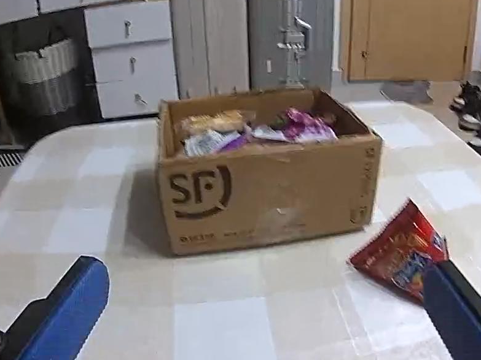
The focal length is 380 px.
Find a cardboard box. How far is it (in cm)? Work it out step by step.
Position in the image: (250, 196)
Endpoints: (157, 180), (380, 153)
Size in pixels = √((380 − 157)² + (180 − 153)²) = 225 px
Real size ≈ 23.1 cm
Depth = focal length × real size / size in pixels = 380 × 23.1 / 225 = 39.0 cm
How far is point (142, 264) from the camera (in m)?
0.393
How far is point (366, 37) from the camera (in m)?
2.538
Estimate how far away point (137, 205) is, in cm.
48.9
